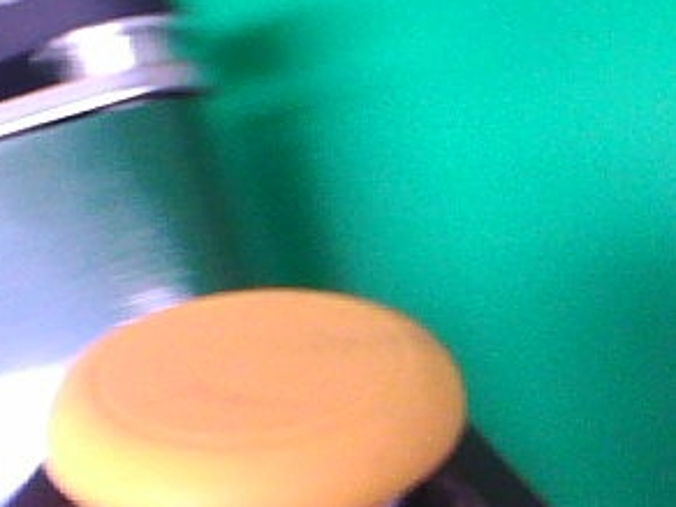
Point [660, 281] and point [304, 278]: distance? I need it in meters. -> roughly 0.078 m
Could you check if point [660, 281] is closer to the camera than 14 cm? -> No.
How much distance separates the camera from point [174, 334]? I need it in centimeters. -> The camera is 10.4 cm from point [174, 334].
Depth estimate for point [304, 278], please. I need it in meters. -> It's about 0.261 m away.
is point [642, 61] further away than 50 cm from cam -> No.
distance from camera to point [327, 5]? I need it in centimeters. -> That's 26.6 cm.
